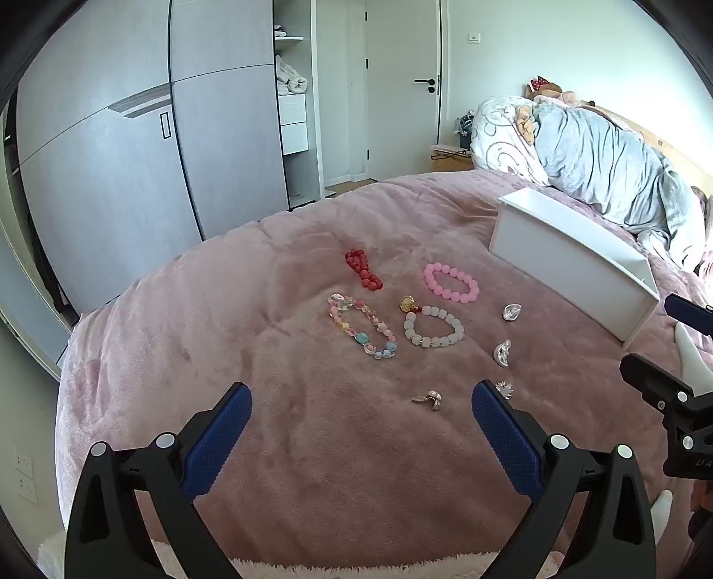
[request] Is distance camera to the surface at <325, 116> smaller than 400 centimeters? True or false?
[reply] True.
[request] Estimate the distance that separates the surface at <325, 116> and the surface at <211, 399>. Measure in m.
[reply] 2.448 meters.
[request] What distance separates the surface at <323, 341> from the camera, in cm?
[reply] 25.9 centimeters.
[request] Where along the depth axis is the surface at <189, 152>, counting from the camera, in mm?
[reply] 1025 millimeters.
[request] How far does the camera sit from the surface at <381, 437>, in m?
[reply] 0.191 meters.
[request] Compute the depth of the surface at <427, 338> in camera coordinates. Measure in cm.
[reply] 27.6 centimeters.
